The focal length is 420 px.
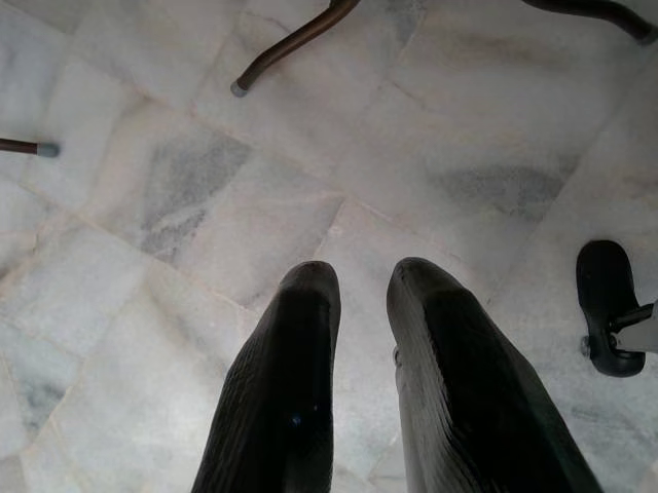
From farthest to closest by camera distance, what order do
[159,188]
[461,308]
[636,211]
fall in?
[159,188], [636,211], [461,308]

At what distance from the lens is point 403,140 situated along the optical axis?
0.681 metres

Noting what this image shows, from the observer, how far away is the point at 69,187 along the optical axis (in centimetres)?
79.2

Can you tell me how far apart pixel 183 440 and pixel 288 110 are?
1.984 ft

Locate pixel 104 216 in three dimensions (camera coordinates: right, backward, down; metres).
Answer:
(-0.424, -0.774, -0.055)

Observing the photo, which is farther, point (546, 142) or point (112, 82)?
point (112, 82)

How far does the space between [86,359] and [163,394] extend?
166 mm

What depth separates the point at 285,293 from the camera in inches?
3.14

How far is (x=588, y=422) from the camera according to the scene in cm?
62.2

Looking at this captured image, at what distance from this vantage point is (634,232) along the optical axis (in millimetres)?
620

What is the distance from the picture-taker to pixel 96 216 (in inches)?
30.59

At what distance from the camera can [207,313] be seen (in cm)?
73.1

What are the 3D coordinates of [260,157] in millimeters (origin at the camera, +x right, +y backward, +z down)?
(-124, -724, -153)

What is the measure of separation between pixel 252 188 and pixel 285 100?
0.162 meters

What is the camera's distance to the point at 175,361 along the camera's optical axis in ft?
2.421

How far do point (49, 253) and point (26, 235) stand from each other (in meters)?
0.064

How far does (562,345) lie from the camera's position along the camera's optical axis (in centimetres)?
62.9

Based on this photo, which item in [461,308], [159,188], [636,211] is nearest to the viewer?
[461,308]

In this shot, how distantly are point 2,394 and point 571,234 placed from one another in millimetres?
1052

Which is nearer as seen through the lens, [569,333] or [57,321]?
[569,333]

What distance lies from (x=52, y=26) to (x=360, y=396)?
0.940 m

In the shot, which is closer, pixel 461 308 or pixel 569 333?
pixel 461 308

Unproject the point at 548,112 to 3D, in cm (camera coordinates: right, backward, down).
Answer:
(33.4, -64.5, -20.7)
